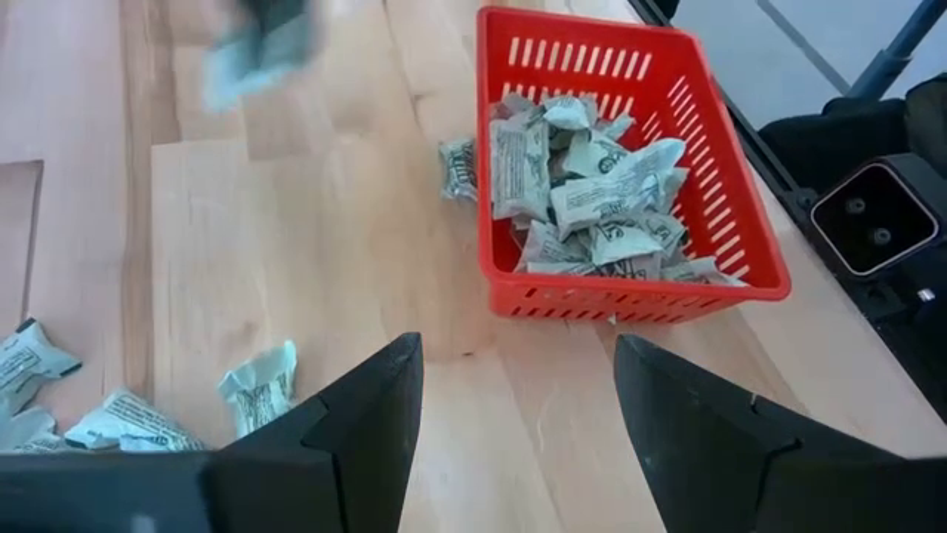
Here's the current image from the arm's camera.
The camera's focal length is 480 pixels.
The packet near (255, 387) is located 5 inches from the end effector's fingertips.
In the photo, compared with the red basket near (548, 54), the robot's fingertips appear lower.
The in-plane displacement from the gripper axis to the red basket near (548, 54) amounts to 1 inch to the right and 3 inches up.
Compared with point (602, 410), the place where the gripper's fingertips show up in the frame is higher.
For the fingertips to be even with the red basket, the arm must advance 7 inches.
